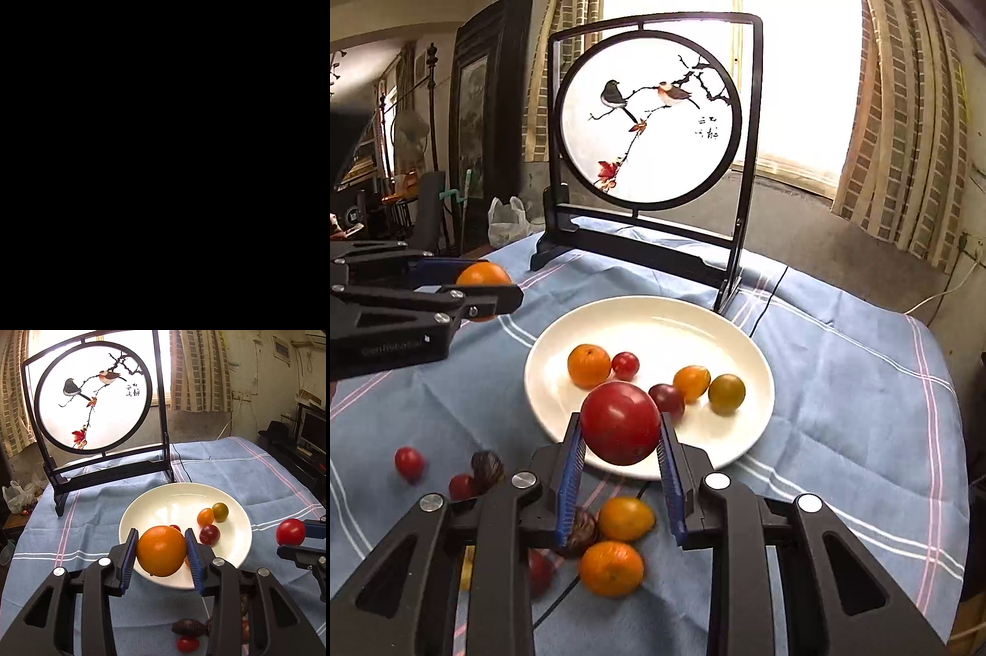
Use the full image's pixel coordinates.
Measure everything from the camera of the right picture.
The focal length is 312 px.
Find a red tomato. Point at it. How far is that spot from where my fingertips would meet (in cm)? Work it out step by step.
Where the fingertips would meet: at (624, 429), depth ≈ 12.9 cm
Red tomato: at (621, 423), depth ≈ 10.5 cm
Ahead = object depth − fingertip depth = 10.5 − 12.9 = -2.4 cm
Right of the fingertips ≈ -0.1 cm
Down from the fingertips ≈ -0.9 cm
Straight-line distance = √(ahead² + right² + down²) = √((-2.4)² + (-0.1)² + (-0.9)²) = 2.6 cm
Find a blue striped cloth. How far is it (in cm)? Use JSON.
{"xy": [847, 394], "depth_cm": 31.6}
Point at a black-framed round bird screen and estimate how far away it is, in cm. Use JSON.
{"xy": [650, 151], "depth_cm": 39.4}
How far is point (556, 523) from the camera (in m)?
0.06
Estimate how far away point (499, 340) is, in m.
0.38
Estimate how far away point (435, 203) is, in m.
1.58
